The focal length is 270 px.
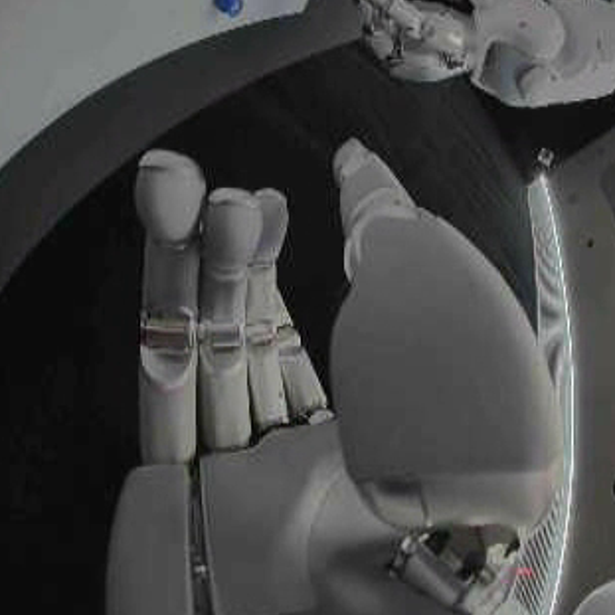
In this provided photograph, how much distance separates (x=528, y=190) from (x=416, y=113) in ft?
6.404

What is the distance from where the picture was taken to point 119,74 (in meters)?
0.146

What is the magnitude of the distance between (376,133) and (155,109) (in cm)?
96.8

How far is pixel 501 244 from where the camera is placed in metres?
1.353

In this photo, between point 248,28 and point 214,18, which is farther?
point 248,28

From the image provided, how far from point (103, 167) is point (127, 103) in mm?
63

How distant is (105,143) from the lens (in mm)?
192

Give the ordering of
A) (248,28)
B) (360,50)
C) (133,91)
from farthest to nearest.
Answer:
(360,50), (248,28), (133,91)

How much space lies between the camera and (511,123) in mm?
1869

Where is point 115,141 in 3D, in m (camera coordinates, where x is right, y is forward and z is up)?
(-0.192, 0.202, 0.122)

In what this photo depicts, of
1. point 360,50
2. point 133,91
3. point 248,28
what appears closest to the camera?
point 133,91

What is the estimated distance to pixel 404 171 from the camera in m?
1.001

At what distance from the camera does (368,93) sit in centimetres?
100.3

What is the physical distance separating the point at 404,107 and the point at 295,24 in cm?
108.5

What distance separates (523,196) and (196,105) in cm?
275.9

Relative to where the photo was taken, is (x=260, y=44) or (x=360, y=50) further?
(x=360, y=50)

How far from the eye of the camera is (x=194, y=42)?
18.9 cm

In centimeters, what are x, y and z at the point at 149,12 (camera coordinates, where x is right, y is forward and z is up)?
(-12.1, 12.4, 16.2)

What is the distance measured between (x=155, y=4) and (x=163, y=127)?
0.143 metres

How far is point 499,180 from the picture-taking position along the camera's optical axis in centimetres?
159.4

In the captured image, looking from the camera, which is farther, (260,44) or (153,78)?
(260,44)

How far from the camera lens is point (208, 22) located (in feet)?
0.579

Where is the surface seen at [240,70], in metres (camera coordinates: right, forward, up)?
(-0.096, 0.291, 0.249)
